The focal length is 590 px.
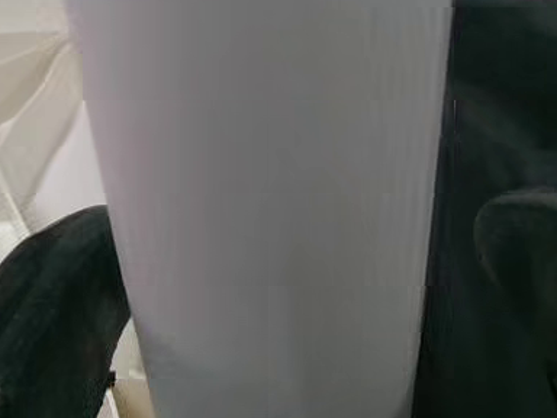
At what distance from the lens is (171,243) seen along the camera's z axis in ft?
0.209

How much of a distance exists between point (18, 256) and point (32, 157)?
216 millimetres

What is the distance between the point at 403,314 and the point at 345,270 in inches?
0.50

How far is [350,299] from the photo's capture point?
0.065 meters

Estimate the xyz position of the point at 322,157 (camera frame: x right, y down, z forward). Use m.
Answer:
(0.004, -0.005, 0.056)

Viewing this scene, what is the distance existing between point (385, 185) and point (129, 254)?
32 millimetres

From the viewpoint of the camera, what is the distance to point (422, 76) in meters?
0.056

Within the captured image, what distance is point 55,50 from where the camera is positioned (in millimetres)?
356

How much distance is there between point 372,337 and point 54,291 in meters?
0.037

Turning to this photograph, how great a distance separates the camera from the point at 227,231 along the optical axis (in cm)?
6.0

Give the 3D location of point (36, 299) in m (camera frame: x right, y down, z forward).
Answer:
(-0.027, 0.010, 0.066)

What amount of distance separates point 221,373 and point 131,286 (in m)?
0.016

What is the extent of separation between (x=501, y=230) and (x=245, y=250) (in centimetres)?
4.6

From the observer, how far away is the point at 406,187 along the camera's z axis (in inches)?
2.40

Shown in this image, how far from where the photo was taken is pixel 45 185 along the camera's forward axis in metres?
0.247

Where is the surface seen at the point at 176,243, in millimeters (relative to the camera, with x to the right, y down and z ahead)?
(-11, 4, 63)

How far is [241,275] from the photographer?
0.063m

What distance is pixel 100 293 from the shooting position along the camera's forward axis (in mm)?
74
